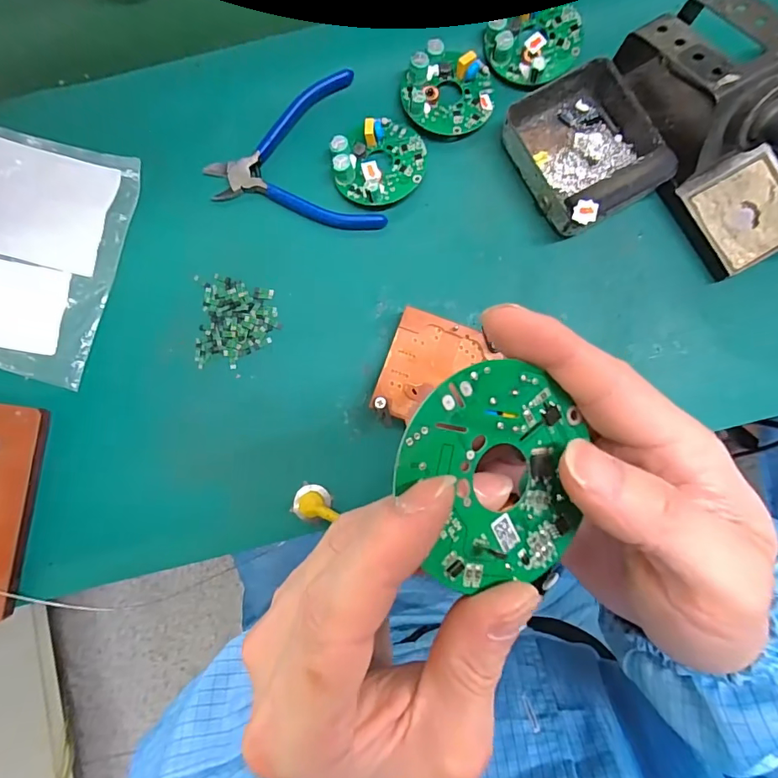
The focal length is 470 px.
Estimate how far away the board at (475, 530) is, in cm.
13.2
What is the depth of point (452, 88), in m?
0.312
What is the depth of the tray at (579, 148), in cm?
31.0
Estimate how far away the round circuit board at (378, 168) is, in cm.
31.7
